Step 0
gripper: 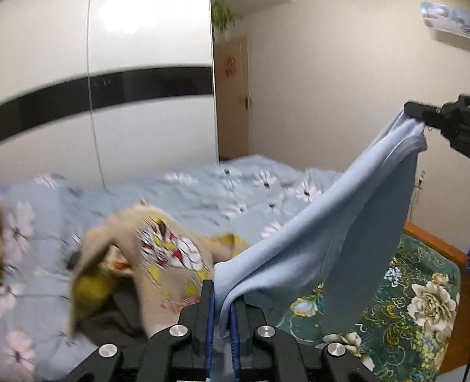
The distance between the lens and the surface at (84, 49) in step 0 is 109.4 cm.
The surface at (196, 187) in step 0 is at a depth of 117.7 cm.
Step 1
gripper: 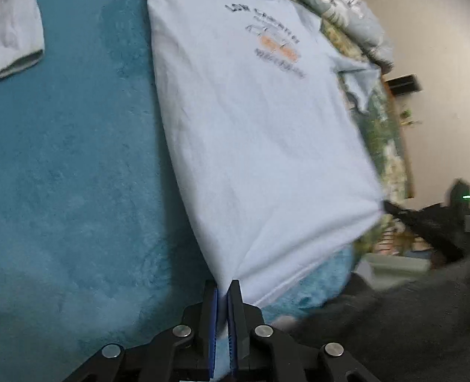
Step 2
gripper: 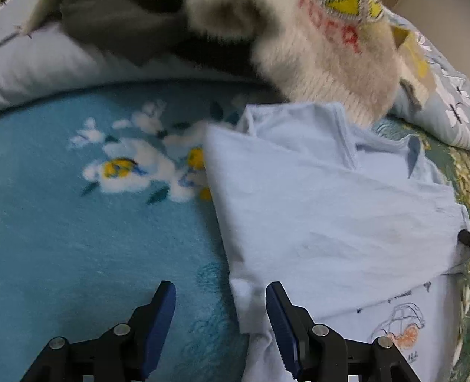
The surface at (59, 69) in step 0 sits 103.0 cm from the camera.
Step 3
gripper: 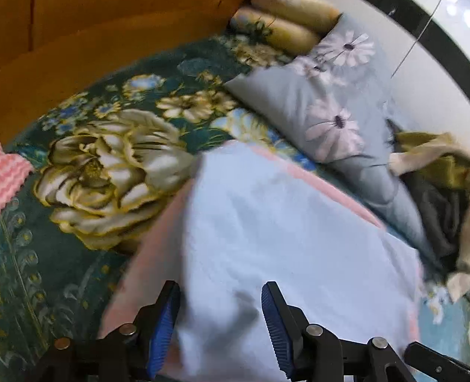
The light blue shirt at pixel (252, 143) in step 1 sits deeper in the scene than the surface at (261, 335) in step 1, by 13.7 cm.
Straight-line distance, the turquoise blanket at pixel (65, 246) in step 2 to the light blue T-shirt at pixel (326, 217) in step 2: 20.2 cm.
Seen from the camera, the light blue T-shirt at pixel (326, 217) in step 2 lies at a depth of 16.7 cm.
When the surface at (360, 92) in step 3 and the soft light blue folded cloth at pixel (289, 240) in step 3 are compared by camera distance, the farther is the surface at (360, 92) in step 3.
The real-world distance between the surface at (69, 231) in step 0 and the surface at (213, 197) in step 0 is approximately 66.1 cm.
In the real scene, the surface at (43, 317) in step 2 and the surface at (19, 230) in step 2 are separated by 7.5 cm, point to point.
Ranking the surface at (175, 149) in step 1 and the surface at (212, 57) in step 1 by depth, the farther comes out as the surface at (212, 57) in step 1.
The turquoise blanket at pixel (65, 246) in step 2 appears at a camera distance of 13.4 cm.
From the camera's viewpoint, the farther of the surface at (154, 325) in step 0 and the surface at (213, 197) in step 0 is the surface at (213, 197) in step 0.
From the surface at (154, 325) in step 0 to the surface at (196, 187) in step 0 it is 87.1 cm.
